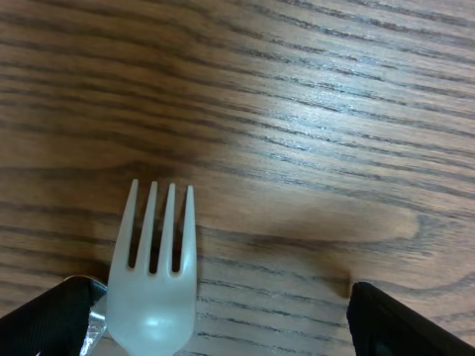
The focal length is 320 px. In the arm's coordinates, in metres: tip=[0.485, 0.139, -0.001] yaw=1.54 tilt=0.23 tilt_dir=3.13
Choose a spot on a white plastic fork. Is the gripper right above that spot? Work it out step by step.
White plastic fork: pixel (150, 311)
Spot straight below the gripper: (217, 284)
Error right in the picture ≈ -0.019 m
Error up in the picture ≈ -0.004 m
Picture right, in the arm's axes = (cos(yaw), sin(yaw)) = (cos(1.54), sin(1.54)) = (0.031, 1.000)
Picture up, in the arm's axes = (-sin(yaw), cos(yaw)) = (-1.000, 0.031)
Move = error right × picture right + error up × picture up = -0.019 × (0.031, 1.000) + (-0.004) × (-1.000, 0.031) = (0.003, -0.019) m
New position = tip + move = (0.485, 0.139) + (0.003, -0.019) = (0.488, 0.120) m
Distance to move = √(0.003² + (-0.019)²) = 0.019 m
Lined up (within 0.02 m)? 0.019 < 0.02, so yes
